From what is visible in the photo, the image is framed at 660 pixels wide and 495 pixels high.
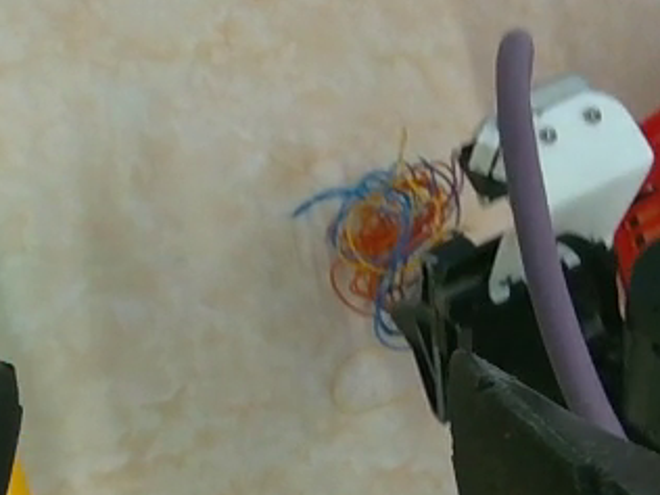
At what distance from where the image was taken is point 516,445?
0.114 m

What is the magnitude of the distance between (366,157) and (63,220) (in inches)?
8.61

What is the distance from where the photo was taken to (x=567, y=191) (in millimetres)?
302

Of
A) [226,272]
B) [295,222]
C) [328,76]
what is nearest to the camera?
[226,272]

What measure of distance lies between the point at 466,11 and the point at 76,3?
0.330 m

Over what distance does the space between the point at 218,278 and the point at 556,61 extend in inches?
15.64

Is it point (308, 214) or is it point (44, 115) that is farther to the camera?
point (308, 214)

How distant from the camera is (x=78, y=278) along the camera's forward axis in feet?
1.359

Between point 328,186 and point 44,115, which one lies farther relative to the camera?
point 328,186

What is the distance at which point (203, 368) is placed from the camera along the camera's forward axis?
43.7 cm

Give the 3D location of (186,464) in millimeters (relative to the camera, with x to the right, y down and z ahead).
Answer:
(-74, 112, 412)

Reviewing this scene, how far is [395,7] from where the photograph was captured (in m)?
0.629

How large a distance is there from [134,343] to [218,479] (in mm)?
83

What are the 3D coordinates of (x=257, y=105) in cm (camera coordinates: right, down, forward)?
(-4.7, -9.0, 52.2)

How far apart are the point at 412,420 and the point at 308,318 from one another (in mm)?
90

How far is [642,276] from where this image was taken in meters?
0.248

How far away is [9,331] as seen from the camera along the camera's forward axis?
1.263 ft

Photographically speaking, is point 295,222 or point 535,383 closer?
point 535,383

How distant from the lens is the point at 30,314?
1.293 ft

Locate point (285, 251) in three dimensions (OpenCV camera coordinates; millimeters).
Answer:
(-28, 3, 494)

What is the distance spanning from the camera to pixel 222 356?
1.464ft

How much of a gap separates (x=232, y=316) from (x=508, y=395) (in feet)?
1.135

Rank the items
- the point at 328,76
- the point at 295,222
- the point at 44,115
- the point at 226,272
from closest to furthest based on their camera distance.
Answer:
the point at 44,115 → the point at 226,272 → the point at 295,222 → the point at 328,76
